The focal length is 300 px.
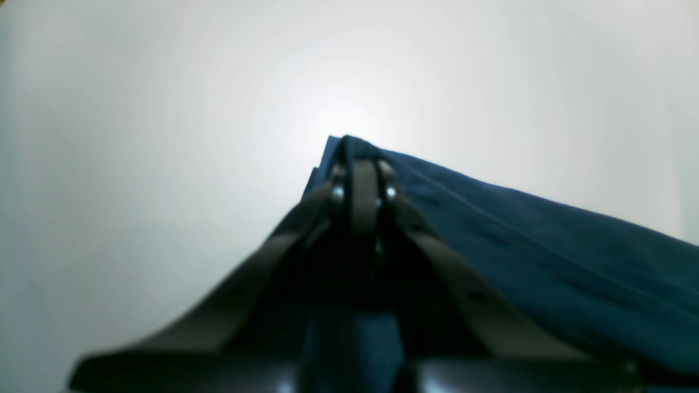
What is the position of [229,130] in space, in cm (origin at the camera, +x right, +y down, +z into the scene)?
(-8.2, -4.5, 19.3)

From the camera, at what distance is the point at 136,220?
169 millimetres

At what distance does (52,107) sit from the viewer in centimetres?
18.9

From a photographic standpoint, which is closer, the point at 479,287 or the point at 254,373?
the point at 254,373

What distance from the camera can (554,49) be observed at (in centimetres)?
23.7

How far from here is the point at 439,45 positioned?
0.755ft

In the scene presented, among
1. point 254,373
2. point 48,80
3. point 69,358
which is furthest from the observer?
point 48,80

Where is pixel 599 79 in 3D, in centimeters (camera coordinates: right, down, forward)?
(19.1, -9.4, 23.0)

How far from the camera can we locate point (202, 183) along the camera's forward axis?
0.180 meters

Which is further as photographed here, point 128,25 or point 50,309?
point 128,25

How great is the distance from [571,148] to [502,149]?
0.168ft

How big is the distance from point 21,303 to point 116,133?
104 millimetres

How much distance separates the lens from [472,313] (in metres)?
0.058

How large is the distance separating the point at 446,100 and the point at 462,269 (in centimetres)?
17.2

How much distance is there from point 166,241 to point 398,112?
0.544ft

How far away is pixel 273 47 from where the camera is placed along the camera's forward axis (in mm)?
217

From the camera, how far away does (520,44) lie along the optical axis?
0.236 m

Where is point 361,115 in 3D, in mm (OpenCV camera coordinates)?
(4, -58, 204)

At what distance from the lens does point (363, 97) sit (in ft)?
0.686

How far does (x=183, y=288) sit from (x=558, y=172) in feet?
0.790

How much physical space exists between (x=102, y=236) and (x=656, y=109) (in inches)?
15.26

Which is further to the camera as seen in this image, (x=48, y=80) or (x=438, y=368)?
(x=48, y=80)

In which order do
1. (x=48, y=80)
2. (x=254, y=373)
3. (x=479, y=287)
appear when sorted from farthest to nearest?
(x=48, y=80), (x=479, y=287), (x=254, y=373)
